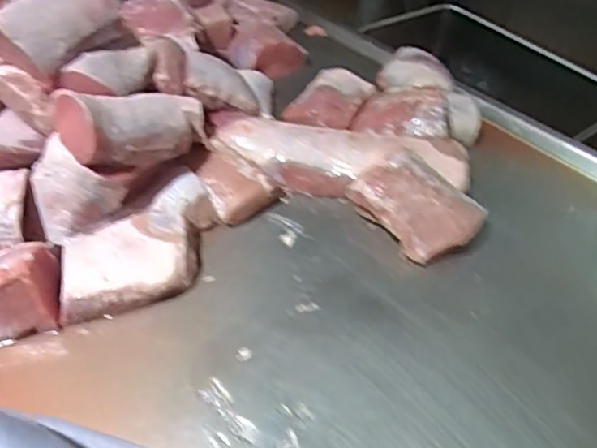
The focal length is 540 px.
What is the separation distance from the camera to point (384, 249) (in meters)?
0.81

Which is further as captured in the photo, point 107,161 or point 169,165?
point 169,165

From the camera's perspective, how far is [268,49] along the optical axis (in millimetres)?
1136

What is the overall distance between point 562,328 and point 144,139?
0.63m

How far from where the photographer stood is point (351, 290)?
76.8cm

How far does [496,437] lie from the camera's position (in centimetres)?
66.6

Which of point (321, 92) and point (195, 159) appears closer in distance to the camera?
point (195, 159)

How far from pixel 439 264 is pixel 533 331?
154 millimetres

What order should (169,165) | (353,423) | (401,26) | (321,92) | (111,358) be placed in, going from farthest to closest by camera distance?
(401,26) > (321,92) > (169,165) > (111,358) > (353,423)

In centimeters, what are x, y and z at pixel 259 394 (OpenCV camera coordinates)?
(-4.8, 21.1, 66.6)

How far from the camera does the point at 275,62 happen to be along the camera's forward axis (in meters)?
1.16

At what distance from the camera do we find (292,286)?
2.562 feet

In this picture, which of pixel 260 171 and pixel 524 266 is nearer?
pixel 524 266

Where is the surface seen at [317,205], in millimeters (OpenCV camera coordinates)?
(32, -30, 899)

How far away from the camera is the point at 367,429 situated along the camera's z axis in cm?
63.6

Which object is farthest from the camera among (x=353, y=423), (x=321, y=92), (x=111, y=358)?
(x=321, y=92)

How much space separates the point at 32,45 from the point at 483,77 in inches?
54.24

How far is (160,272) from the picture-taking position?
737 mm

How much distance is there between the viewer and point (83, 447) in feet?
0.95

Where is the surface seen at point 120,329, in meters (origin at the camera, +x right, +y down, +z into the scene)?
(-0.248, 0.147, 0.752)

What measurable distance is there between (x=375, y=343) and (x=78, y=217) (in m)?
0.45

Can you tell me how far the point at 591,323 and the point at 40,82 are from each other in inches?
32.82

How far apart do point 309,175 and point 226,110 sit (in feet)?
0.65
